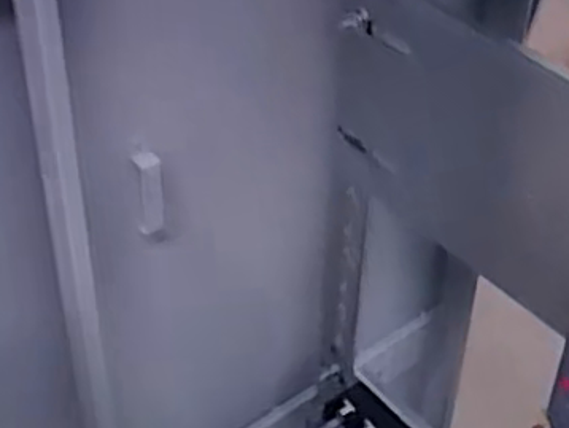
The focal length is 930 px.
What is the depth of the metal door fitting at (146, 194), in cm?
56.8
